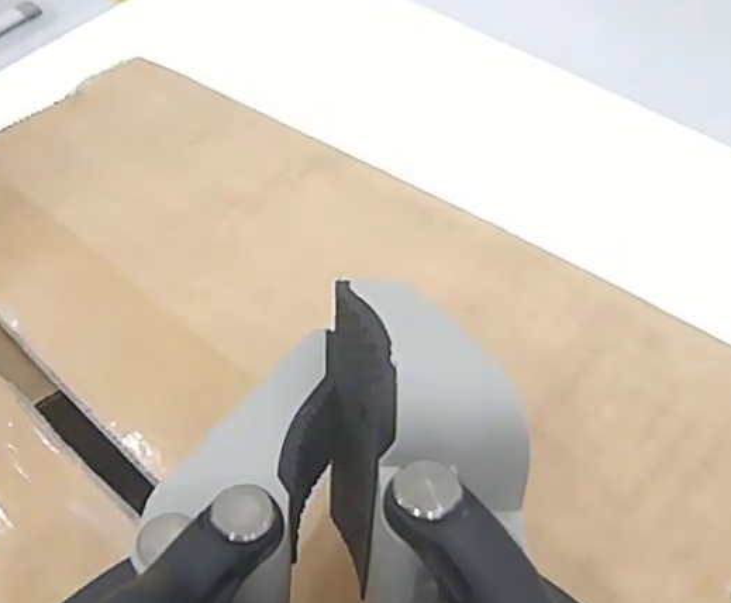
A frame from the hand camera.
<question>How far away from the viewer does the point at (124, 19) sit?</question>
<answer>~0.642 metres.</answer>
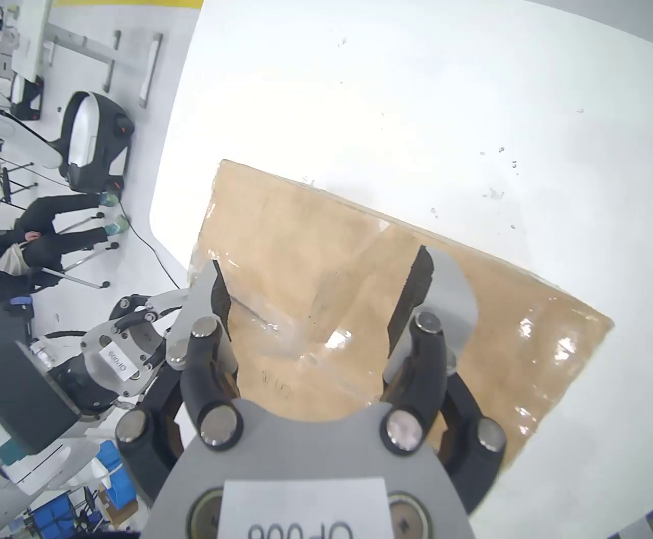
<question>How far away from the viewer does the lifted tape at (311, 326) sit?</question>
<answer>~0.194 metres.</answer>
